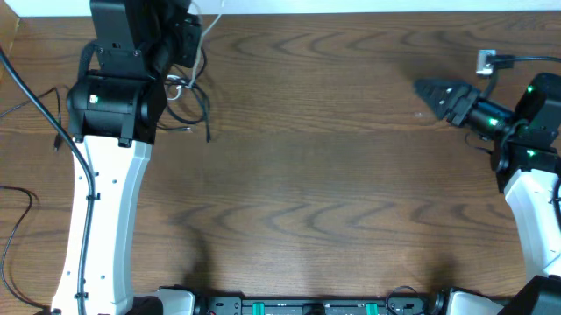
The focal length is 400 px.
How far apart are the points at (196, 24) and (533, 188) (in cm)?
48.5
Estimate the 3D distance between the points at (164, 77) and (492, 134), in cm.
50.1
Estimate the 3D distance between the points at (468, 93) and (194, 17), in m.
0.426
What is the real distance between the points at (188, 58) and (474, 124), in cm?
45.8
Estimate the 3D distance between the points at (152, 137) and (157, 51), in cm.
10.5
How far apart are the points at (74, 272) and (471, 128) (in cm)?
59.8
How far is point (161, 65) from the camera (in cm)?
46.1
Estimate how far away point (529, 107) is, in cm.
57.3
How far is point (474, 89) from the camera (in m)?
0.619
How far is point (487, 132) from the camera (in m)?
0.636
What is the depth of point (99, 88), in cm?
39.6
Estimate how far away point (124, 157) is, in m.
0.389
